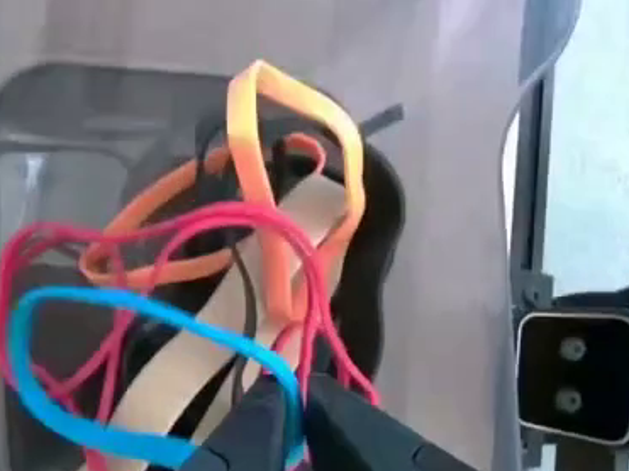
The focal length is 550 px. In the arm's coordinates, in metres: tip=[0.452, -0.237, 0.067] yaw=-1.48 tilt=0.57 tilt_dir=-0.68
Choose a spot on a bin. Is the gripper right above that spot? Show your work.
Bin: pixel (44, 78)
Going straight down, the gripper lands at: (238, 379)
Gap right in the image ≈ -0.043 m
Gap up in the image ≈ 0.082 m
Image right, in the arm's axes = (cos(yaw), sin(yaw)) = (cos(-1.48), sin(-1.48)) = (0.091, -0.996)
Image up, in the arm's axes = (-sin(yaw), cos(yaw)) = (0.996, 0.091)
Move = gap right × image right + gap up × image up = -0.043 × (0.091, -0.996) + 0.082 × (0.996, 0.091) = (0.078, 0.050) m
Goal = tip + move = (0.452, -0.237) + (0.078, 0.050) = (0.530, -0.187) m
Length of the move = √(0.078² + 0.050²) = 0.093 m
Lined up (within 0.02 m)? 0.093 ≥ 0.02, so no
